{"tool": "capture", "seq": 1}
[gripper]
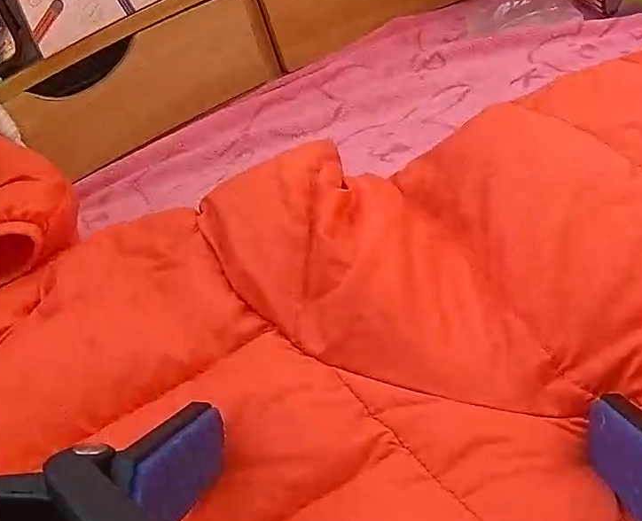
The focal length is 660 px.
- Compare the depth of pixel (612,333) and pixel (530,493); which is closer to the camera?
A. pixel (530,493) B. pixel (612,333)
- A.
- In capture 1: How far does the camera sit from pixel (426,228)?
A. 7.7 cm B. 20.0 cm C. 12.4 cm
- B.
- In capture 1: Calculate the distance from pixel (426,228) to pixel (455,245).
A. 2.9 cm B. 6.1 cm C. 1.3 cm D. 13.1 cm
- C.
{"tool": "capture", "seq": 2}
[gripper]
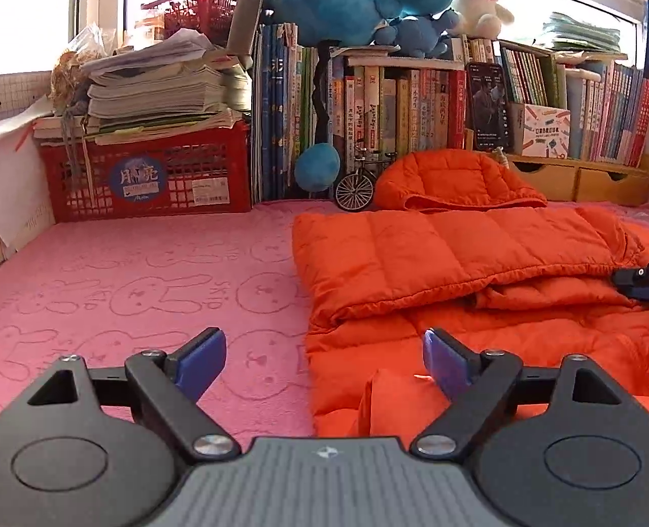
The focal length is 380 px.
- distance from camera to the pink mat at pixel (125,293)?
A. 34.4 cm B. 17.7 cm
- A.
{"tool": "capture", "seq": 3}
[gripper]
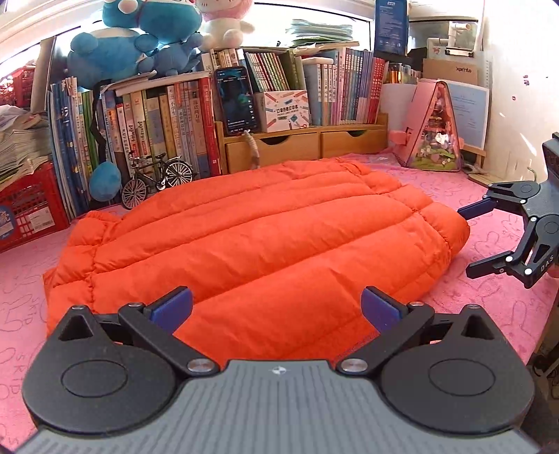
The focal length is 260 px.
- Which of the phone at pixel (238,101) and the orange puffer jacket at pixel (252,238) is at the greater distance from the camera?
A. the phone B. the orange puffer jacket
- A.
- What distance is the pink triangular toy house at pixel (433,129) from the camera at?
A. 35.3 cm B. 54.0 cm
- B.
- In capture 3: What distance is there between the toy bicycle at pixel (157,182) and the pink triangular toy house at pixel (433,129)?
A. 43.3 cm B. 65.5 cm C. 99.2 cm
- B.
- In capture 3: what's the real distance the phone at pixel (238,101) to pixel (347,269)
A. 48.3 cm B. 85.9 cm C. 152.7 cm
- A.
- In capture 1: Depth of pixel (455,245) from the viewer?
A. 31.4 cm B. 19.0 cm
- B.
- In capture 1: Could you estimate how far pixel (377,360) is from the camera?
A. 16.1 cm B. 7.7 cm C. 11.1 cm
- A.
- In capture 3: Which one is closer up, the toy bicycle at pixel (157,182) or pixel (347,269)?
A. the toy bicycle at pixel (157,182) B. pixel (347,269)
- B.
